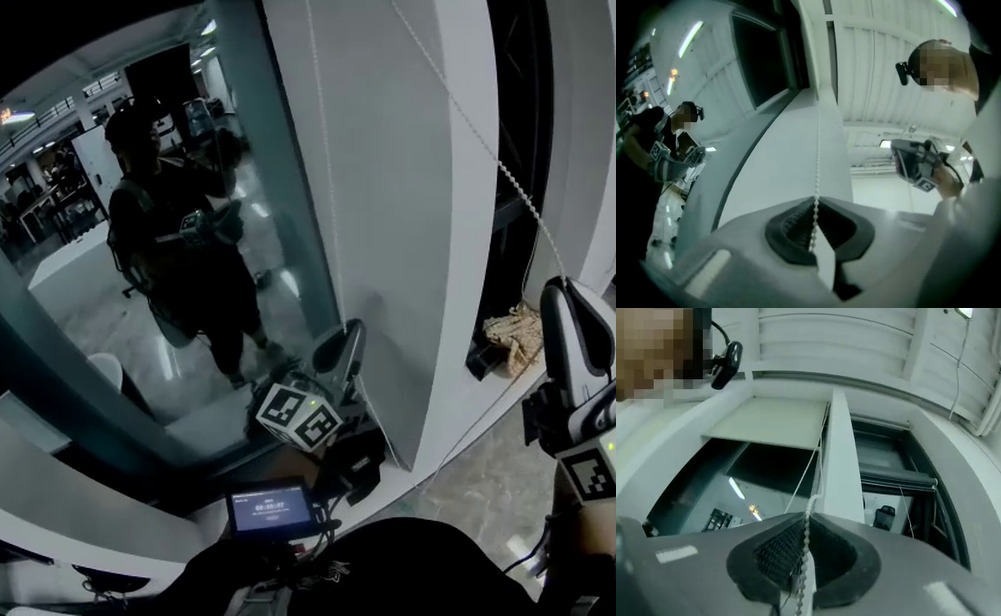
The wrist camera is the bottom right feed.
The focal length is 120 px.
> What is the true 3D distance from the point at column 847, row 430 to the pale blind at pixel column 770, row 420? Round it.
~54 cm
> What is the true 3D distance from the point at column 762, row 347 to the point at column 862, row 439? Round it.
~143 cm
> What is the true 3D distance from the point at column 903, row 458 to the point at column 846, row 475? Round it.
~105 cm
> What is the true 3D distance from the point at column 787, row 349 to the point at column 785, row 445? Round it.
~111 cm
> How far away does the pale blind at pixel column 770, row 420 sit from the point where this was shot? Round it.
~79 cm
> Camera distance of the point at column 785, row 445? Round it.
~63 cm
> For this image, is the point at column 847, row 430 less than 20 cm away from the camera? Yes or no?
No
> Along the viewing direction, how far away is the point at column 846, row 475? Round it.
~33 cm
